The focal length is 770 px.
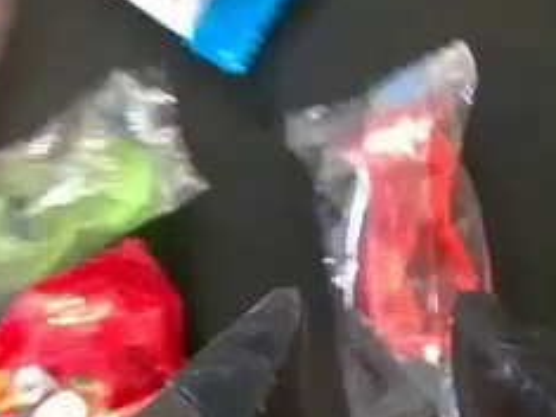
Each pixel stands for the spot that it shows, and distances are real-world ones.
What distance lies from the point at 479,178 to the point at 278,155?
41 mm

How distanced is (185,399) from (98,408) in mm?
86

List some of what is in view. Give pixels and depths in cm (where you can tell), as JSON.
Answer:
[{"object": "clear wrapper", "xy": [396, 240]}, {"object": "red candy", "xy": [384, 389], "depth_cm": 15.0}]

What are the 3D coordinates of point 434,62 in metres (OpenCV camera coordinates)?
(0.031, -0.029, 0.151)

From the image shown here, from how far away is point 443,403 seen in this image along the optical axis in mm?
145

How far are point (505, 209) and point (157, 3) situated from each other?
3.16 inches

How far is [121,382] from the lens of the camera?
15.1 centimetres

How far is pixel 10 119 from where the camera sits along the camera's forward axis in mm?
167

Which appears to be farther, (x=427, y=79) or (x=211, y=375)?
(x=427, y=79)

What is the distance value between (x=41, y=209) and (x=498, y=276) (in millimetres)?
93

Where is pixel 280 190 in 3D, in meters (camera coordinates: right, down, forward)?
(0.001, -0.004, 0.158)

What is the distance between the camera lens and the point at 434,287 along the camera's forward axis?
0.431ft

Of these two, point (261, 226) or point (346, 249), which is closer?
point (346, 249)

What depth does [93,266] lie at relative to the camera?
156mm

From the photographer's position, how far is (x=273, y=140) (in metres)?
0.159

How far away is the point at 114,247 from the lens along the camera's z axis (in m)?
0.158

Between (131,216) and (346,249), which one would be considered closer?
(346,249)

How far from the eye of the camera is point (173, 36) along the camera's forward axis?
0.163 meters
